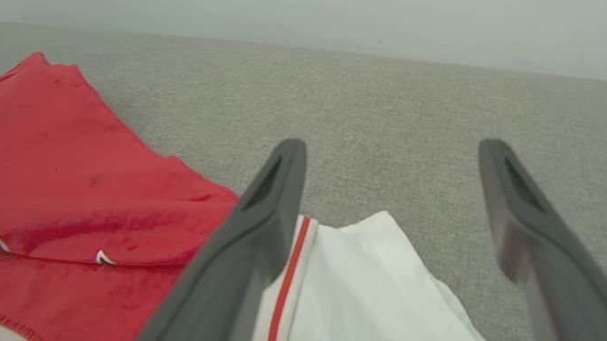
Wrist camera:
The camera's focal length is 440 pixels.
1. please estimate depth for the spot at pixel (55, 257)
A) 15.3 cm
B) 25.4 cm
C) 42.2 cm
B)
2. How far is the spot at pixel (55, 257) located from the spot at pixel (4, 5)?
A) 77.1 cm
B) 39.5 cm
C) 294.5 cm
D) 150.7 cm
A)
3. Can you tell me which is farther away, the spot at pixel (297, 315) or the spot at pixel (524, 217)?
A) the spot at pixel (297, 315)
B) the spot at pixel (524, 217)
A)
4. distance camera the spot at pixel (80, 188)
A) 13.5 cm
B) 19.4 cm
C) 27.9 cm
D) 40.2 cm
C)
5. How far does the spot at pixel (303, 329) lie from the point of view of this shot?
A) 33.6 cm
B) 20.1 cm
B)
